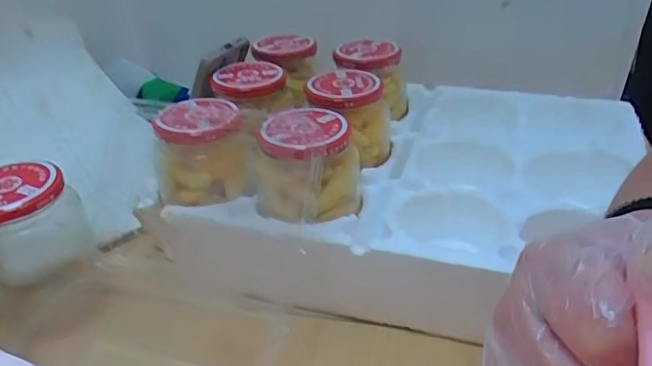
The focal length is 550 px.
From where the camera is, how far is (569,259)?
0.179 metres

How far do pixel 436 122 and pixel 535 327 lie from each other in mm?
419

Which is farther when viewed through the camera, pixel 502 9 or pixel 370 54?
pixel 502 9

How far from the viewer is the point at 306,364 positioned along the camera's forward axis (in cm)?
38.7

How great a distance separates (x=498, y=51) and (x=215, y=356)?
563 millimetres

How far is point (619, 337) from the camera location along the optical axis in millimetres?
156

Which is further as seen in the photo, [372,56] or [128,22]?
[128,22]

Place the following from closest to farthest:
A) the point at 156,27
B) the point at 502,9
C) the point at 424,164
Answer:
1. the point at 424,164
2. the point at 502,9
3. the point at 156,27

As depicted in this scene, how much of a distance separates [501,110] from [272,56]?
25.4cm

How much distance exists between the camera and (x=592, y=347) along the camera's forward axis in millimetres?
160

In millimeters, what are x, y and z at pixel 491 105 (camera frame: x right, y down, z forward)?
(181, -85, 602)

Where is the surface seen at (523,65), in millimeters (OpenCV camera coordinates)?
(294, -175, 815)

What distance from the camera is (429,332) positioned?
1.362 feet

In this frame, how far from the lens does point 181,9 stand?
0.715 m

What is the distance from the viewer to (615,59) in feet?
3.037

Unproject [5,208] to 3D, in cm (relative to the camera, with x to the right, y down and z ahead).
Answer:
(-21.8, 1.7, 38.3)

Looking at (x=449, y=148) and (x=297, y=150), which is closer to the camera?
(x=297, y=150)

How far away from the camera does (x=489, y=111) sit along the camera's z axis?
1.942 ft

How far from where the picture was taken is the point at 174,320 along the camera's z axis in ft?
1.359

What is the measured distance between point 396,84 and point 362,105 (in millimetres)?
114

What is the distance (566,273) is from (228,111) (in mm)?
356

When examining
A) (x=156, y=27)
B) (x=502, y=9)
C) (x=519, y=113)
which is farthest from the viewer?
(x=156, y=27)

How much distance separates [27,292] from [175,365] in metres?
0.131
